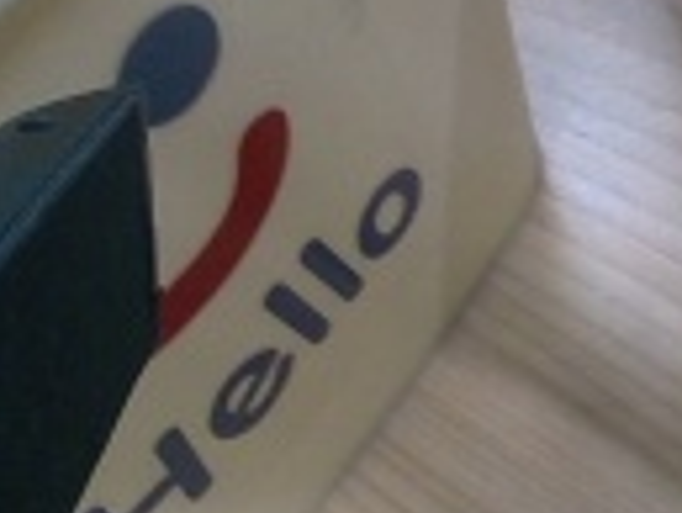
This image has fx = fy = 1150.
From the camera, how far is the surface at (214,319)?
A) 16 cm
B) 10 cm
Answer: A)
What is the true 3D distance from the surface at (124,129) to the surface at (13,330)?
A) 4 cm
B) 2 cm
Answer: B)
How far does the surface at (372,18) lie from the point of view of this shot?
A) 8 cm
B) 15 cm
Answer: B)
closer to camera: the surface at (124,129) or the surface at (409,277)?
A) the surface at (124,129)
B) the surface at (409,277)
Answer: A)
